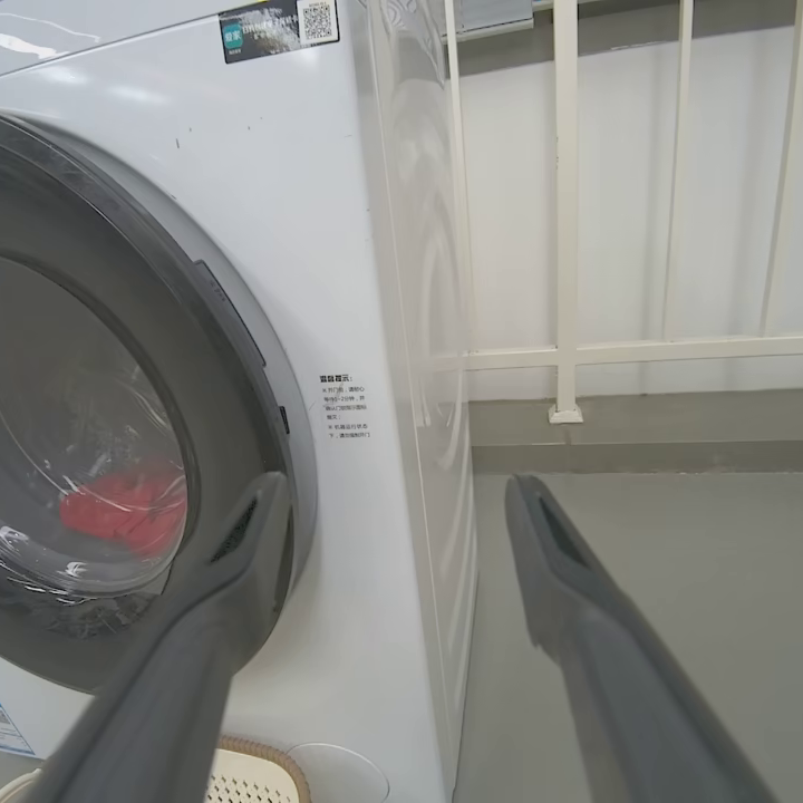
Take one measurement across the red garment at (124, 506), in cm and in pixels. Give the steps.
True span ≈ 7.8 cm
Endpoints: (112, 539), (140, 467)
Span in pixels = √((140 − 112)² + (539 − 467)²) = 77 px
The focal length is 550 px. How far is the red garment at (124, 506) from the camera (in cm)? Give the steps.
Depth = focal length × true span / span in pixels = 550 × 7.8 / 77 = 55.7 cm
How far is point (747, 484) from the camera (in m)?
1.079
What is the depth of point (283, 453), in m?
0.341
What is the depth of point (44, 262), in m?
0.342
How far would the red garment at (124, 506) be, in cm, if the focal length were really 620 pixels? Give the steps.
Depth = focal length × true span / span in pixels = 620 × 7.8 / 77 = 62.8 cm
